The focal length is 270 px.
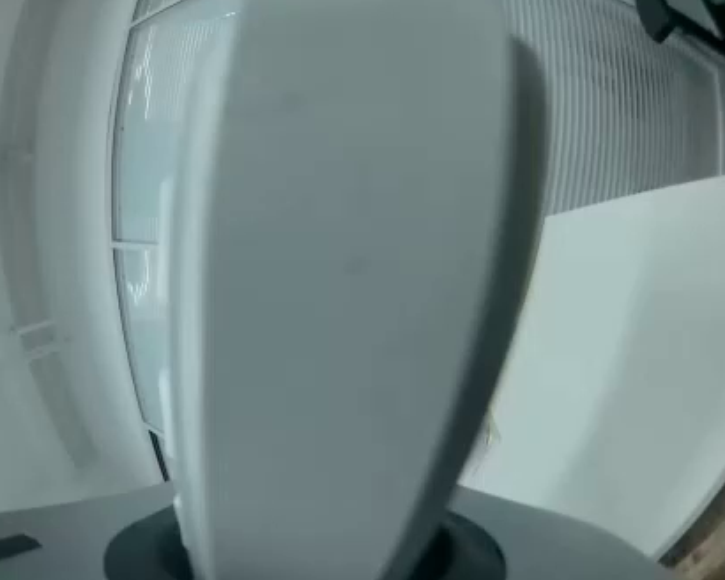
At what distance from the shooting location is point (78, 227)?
0.264 meters

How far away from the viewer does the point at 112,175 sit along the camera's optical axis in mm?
280

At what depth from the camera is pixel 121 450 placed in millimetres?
331

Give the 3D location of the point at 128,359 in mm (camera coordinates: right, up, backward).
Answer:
(-378, -105, -322)

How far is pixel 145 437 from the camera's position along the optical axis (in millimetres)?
347

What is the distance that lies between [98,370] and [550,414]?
851mm

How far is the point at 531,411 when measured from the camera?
466mm

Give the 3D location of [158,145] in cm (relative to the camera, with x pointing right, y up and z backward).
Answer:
(-27.1, 21.3, -28.8)

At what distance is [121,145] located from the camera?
10.71 inches

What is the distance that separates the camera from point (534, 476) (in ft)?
1.528

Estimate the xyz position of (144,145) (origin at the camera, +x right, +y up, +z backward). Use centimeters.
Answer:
(-29.4, 21.7, -28.3)

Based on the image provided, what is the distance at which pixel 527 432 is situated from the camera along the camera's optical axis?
468 mm

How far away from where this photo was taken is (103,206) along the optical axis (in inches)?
11.25

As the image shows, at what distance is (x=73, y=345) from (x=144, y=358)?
0.139 metres
